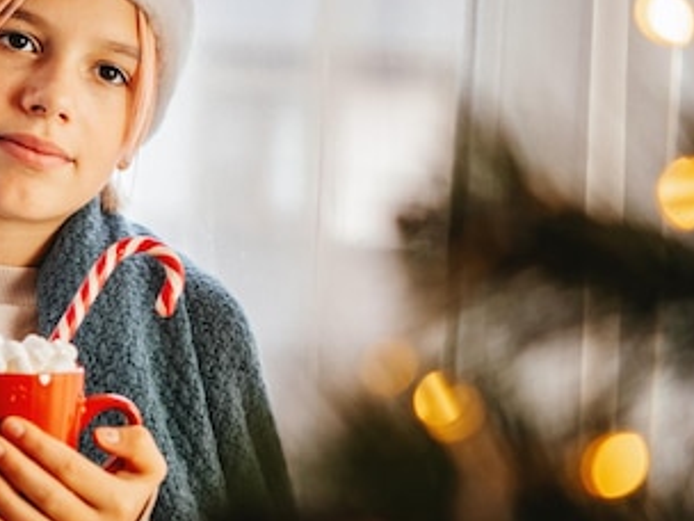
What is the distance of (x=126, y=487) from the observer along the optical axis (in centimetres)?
94

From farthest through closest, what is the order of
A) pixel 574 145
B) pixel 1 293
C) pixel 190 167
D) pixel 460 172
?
1. pixel 190 167
2. pixel 1 293
3. pixel 574 145
4. pixel 460 172

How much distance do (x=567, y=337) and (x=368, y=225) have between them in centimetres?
106

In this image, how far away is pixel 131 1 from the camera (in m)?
1.17

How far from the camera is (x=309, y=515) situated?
1.25ft

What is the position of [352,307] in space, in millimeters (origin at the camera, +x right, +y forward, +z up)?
(6, 1498, -52)

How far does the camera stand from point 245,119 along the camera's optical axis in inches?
58.1

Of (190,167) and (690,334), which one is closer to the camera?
(690,334)

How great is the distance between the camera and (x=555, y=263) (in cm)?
42

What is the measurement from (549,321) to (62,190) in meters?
0.78

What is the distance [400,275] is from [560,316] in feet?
0.18

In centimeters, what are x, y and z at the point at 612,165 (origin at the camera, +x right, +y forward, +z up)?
(32, 162, 11)

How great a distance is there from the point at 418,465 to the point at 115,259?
707 millimetres

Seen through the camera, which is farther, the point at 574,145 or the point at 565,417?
the point at 574,145

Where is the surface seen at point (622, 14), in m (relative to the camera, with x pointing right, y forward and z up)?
(0.33, 1.63, 0.29)

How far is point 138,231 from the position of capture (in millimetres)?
1306

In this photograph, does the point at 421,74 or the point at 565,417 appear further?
the point at 421,74

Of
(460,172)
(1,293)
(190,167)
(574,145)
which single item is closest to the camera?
(460,172)

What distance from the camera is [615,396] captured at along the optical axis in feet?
1.47

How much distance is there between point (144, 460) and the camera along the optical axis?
0.96 metres

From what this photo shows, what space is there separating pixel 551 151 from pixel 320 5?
3.28ft

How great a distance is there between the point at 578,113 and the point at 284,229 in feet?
1.29

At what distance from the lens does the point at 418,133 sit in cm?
156
